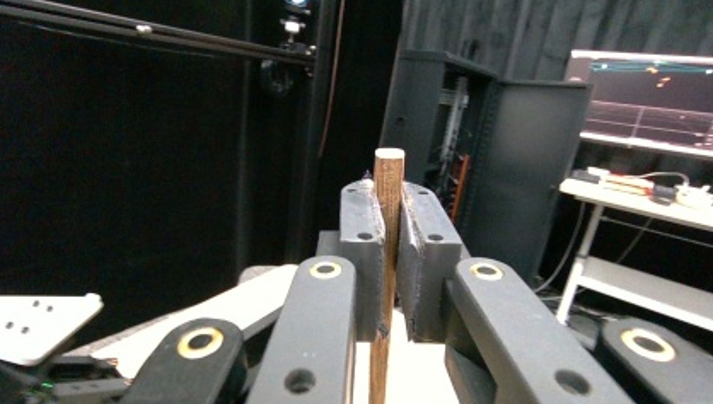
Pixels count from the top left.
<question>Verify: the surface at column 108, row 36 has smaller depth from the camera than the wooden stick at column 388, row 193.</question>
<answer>nope</answer>
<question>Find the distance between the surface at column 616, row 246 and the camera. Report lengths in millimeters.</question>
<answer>Depth: 1747 mm.</answer>
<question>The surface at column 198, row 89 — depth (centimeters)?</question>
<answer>Close to 111.5 cm.</answer>
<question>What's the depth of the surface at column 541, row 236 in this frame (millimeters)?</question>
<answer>Somewhere near 1558 mm.</answer>
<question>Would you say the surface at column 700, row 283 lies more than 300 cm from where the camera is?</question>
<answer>nope</answer>
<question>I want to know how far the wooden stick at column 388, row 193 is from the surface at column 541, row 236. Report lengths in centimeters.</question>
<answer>Around 165.5 cm, point to point.</answer>
